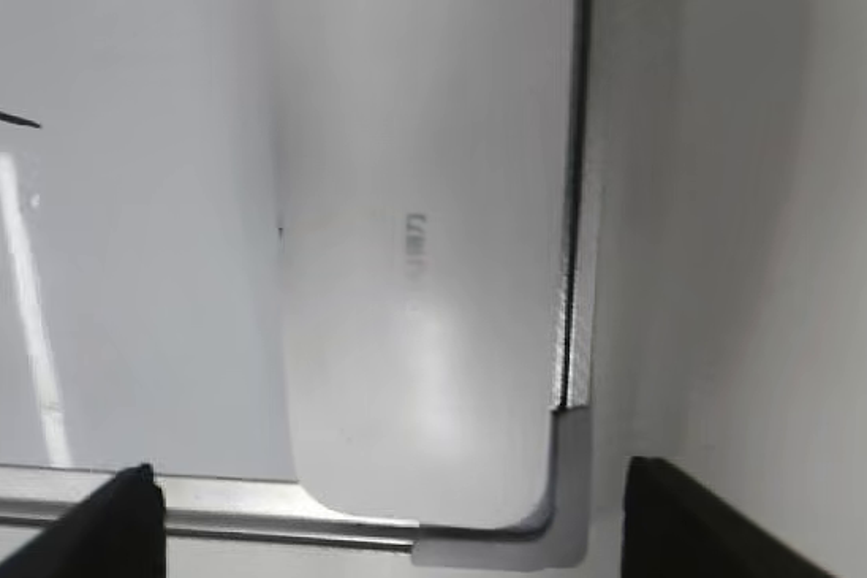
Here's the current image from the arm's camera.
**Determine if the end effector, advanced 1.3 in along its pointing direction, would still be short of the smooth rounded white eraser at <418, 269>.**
yep

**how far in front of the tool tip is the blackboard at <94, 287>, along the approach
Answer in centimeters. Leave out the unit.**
10.6

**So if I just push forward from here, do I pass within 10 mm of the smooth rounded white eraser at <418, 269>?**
nope

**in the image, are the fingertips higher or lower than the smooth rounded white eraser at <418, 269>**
lower

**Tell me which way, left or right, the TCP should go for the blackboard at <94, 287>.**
left

